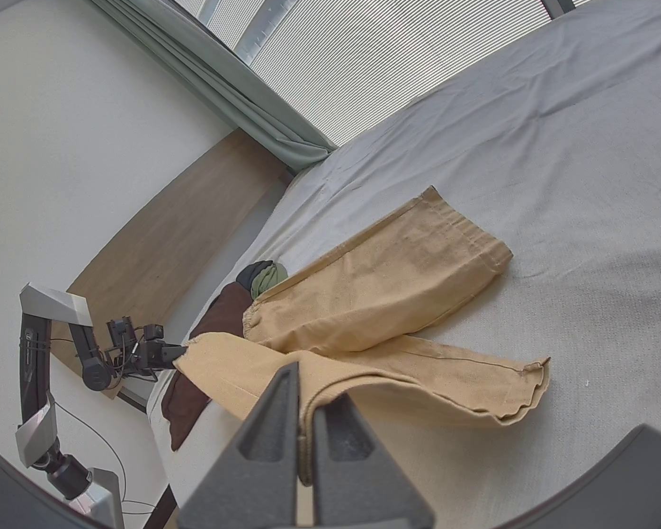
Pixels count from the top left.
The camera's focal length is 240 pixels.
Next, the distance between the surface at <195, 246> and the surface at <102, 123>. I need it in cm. They're about 81.1 centimeters apart.
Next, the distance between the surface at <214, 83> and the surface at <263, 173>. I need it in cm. They're about 58.1 centimeters apart.
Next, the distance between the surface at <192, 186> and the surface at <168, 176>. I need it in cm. They're about 14.0 centimeters apart.
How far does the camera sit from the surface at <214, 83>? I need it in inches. It's roughly 39.7 inches from the lens.
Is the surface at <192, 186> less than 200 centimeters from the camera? yes
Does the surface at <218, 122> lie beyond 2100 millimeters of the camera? no
